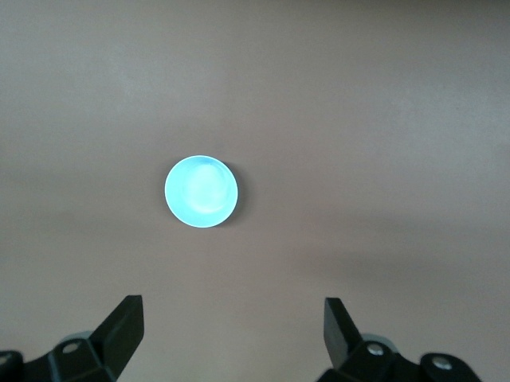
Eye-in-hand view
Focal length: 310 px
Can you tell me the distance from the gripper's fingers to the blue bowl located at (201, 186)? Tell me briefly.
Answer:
It measures 0.391 meters.
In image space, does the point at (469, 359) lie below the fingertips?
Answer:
Yes.
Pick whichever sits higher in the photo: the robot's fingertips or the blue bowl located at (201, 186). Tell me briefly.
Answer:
The blue bowl located at (201, 186) is higher in the photo.
